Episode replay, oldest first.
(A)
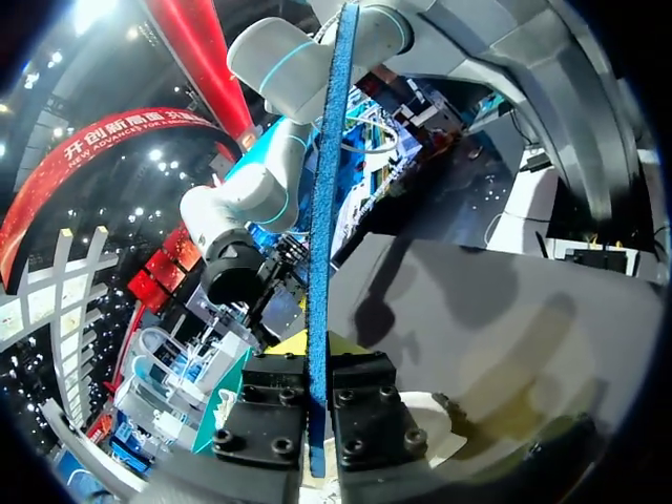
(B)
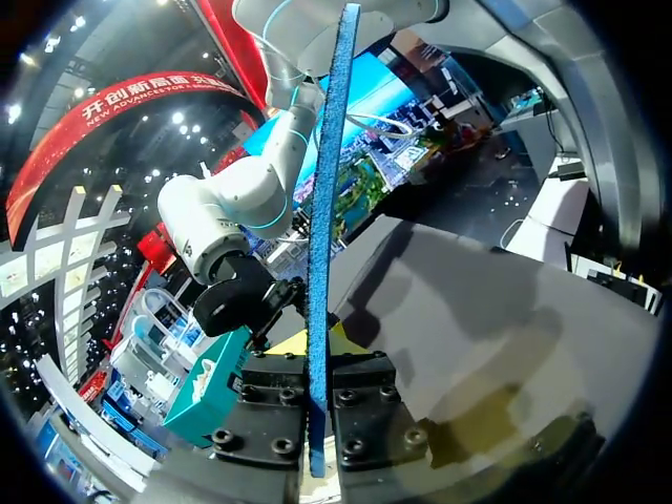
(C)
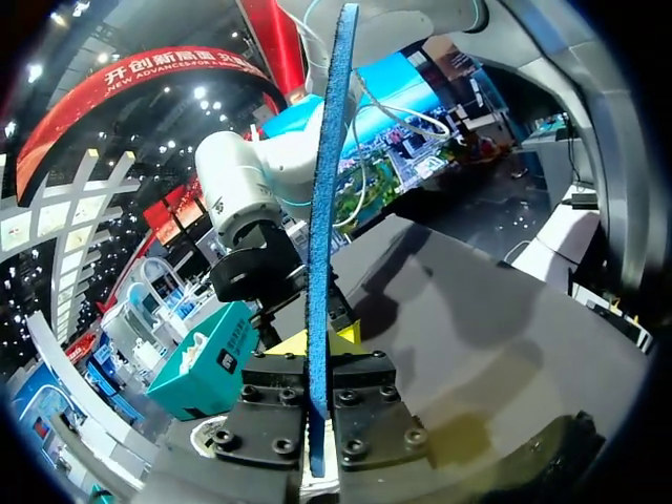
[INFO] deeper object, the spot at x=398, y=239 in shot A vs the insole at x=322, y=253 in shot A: The spot at x=398, y=239 in shot A
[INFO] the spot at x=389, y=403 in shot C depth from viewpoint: 2.4 inches
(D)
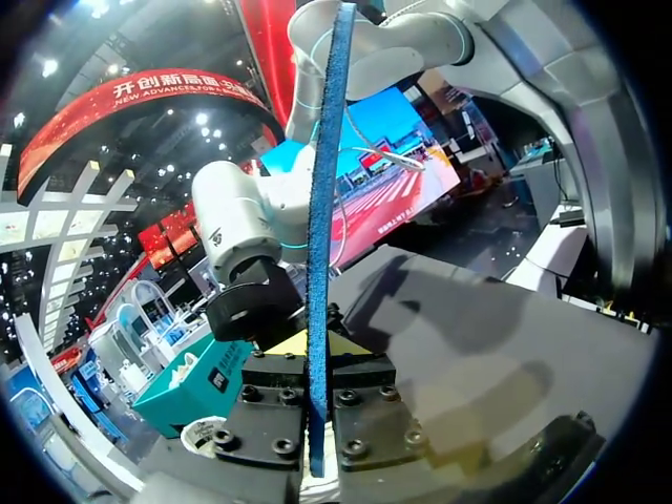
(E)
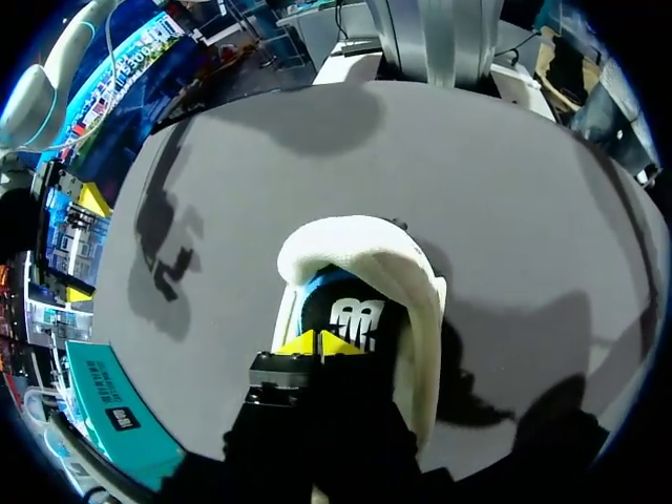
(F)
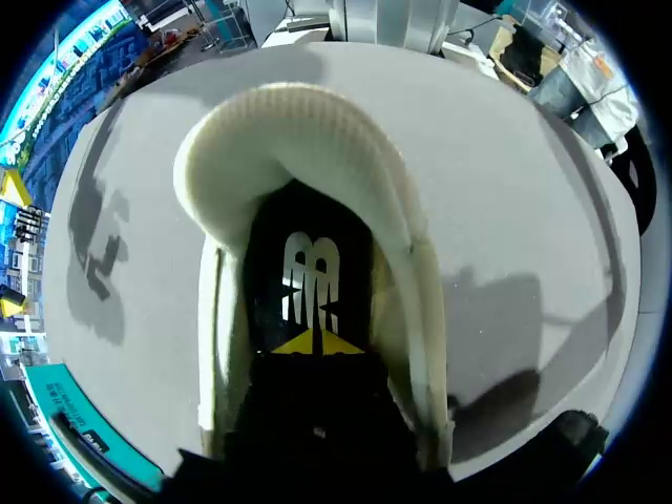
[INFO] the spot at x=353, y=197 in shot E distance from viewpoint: 7.8 inches
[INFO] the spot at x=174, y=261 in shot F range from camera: 6.0 inches
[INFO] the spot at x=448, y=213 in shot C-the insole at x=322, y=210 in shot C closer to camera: The insole at x=322, y=210 in shot C
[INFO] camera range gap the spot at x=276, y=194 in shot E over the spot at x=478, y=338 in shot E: 3.7 inches
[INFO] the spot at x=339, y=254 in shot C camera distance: 35.2 inches
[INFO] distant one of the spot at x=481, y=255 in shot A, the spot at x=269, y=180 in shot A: The spot at x=269, y=180 in shot A
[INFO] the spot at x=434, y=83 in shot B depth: 126.6 inches
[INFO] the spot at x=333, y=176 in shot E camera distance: 8.3 inches
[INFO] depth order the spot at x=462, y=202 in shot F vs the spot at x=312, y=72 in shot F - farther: The spot at x=312, y=72 in shot F
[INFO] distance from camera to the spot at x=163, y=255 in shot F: 6.1 inches
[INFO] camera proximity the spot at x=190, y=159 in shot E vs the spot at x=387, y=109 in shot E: The spot at x=387, y=109 in shot E
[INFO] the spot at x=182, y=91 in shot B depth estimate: 105.8 inches
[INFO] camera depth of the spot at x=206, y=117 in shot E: 13.8 inches
